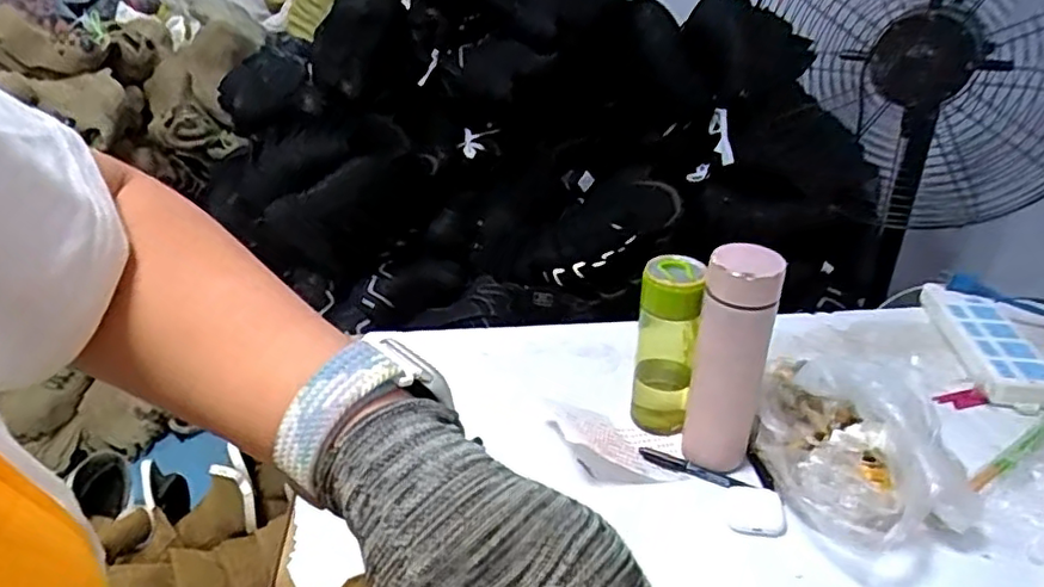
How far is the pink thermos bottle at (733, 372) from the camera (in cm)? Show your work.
Edges: (752, 243), (704, 468)
Physical size ≈ 22.1 cm
Size in the image = sqrt((752 - 704)^2 + (468 - 243)^2) = 230 px
Focal length ≈ 700 px
Depth = focal length * physical size / size in the image = 700 * 22.1 / 230 = 67.3 cm
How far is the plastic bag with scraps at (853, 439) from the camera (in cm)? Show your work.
Edges: (757, 456), (957, 457)
Physical size ≈ 18.8 cm
Size in the image = sqrt((957 - 757)^2 + (457 - 456)^2) = 200 px
Depth = focal length * physical size / size in the image = 700 * 18.8 / 200 = 65.8 cm
